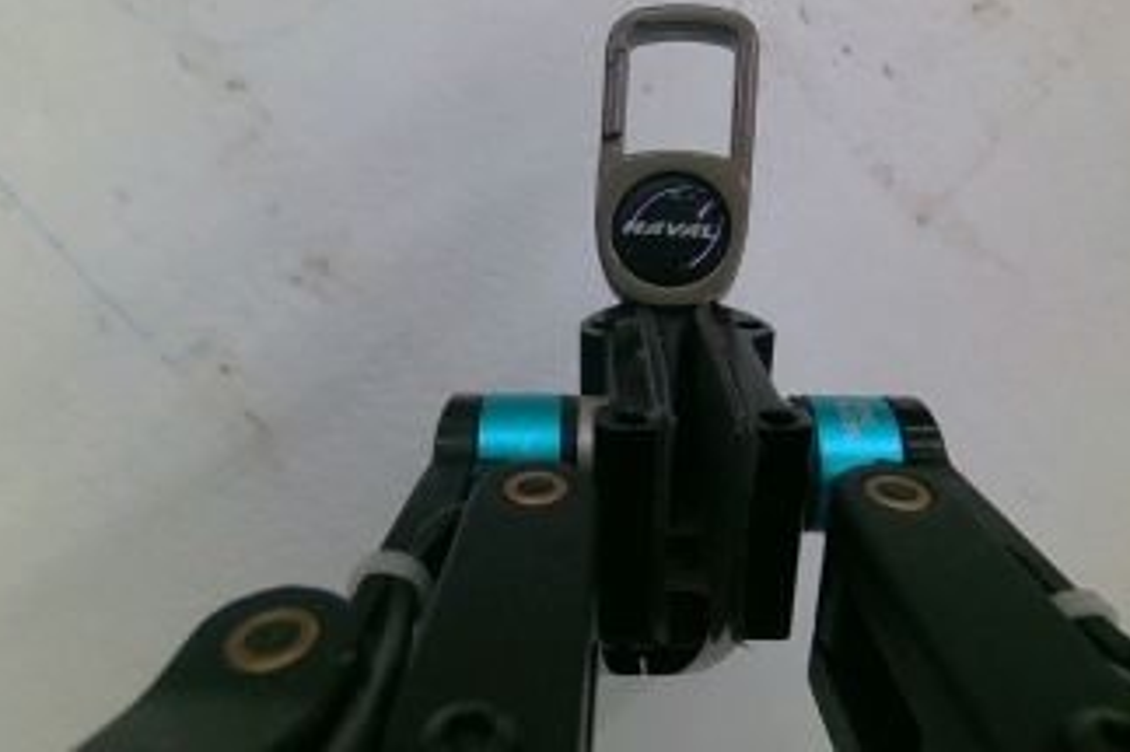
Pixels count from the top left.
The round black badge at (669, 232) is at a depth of 0.122 m.
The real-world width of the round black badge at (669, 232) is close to 0.018 m.
